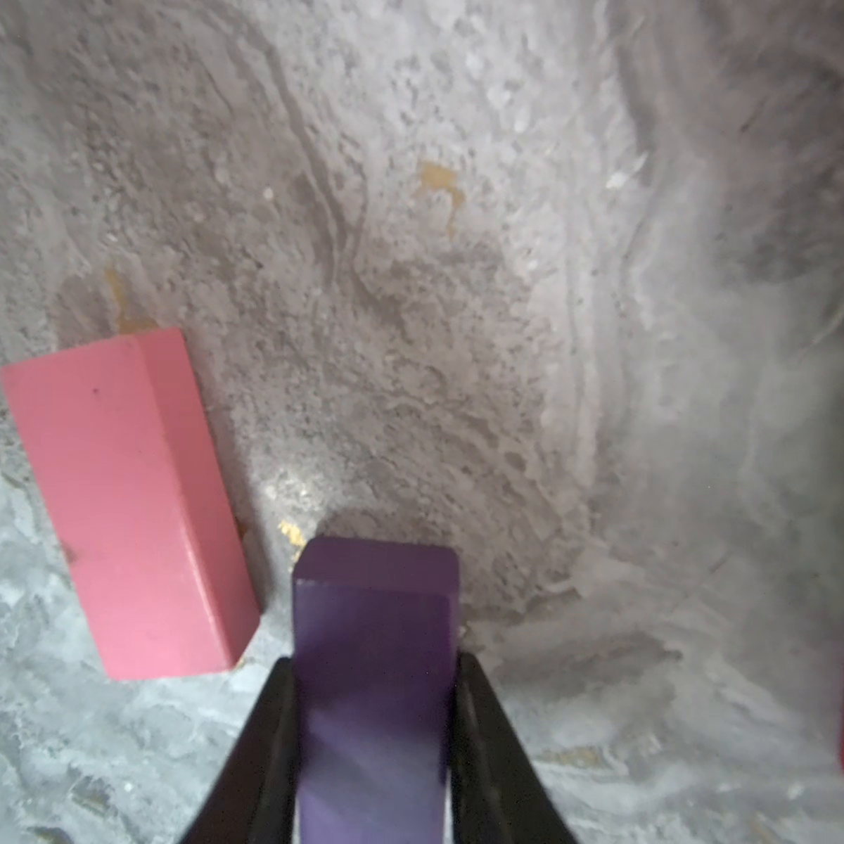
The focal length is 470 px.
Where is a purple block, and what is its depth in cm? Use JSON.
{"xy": [374, 593], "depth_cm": 7.8}
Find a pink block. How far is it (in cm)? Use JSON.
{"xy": [107, 408], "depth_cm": 7.8}
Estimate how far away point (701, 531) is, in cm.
8.3
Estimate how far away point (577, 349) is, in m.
0.079
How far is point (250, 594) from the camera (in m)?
0.097
